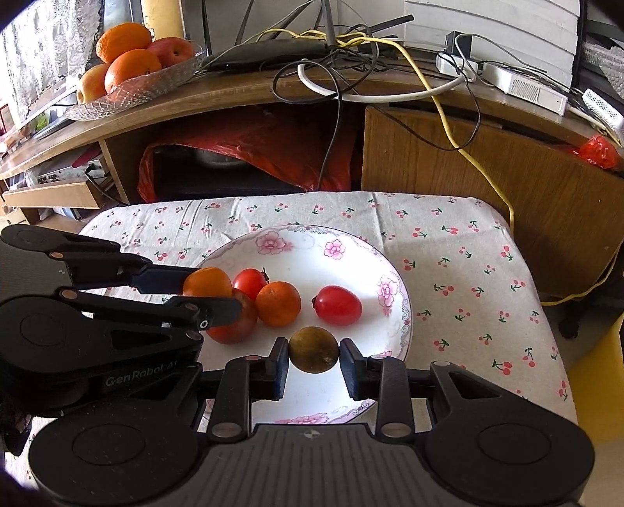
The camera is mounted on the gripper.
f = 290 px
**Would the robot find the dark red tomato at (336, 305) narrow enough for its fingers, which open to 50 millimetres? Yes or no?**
Yes.

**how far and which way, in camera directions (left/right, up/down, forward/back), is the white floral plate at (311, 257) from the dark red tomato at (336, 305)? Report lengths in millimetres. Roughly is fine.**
Left 19 millimetres, then up 37 millimetres, then forward 53 millimetres.

